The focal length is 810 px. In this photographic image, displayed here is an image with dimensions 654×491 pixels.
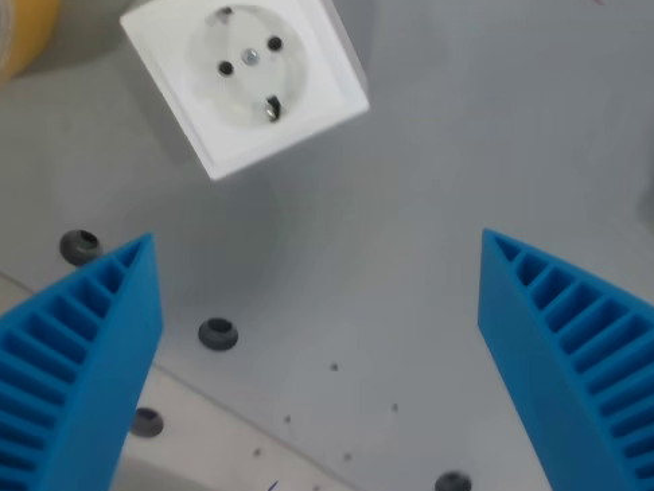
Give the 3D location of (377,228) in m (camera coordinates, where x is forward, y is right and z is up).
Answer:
(0.344, 0.021, 0.007)

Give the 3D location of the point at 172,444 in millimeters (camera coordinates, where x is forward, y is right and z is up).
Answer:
(391, -74, -96)

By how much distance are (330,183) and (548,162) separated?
0.089 metres

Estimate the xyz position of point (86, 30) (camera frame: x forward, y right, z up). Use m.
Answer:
(0.309, -0.091, 0.082)

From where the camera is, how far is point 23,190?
336 mm

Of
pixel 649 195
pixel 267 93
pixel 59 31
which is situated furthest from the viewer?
pixel 649 195

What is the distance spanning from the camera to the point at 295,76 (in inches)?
10.86

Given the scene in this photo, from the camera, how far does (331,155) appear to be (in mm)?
330

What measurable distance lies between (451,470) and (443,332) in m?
0.078

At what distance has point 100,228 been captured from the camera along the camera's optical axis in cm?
34.4

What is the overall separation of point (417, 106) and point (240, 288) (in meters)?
0.110

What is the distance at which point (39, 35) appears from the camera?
294mm

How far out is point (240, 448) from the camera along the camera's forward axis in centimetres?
39.2

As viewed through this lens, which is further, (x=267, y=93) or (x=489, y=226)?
(x=489, y=226)

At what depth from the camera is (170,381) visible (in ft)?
1.233

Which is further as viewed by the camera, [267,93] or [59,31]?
[59,31]

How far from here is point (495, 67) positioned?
0.316 meters

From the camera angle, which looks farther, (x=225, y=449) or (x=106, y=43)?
(x=225, y=449)

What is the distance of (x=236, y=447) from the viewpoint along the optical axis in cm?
39.2

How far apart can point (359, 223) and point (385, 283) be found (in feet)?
0.100

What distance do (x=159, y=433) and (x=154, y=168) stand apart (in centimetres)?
13.4

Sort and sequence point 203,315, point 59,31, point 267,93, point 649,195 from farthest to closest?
point 203,315
point 649,195
point 59,31
point 267,93
